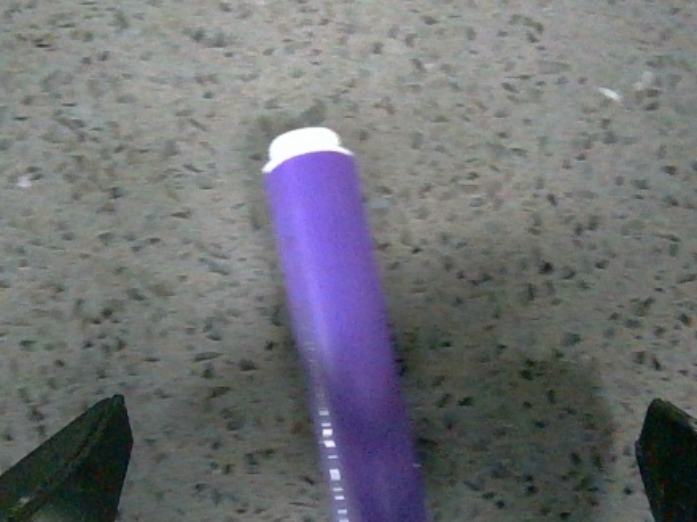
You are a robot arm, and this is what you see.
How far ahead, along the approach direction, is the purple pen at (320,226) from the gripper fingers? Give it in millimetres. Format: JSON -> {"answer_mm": 11}
